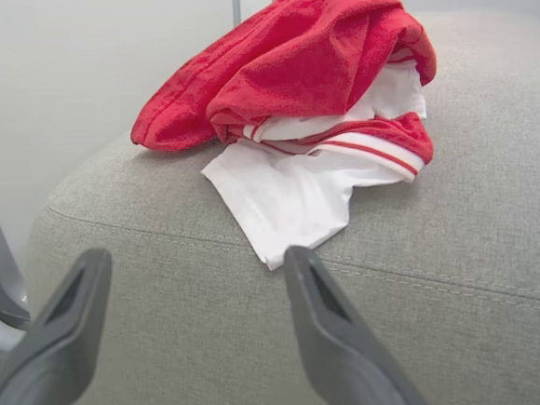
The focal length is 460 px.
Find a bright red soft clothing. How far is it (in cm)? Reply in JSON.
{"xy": [294, 63], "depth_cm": 32.1}
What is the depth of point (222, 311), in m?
0.319
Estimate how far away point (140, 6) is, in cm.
96.7
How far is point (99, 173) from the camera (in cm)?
42.4
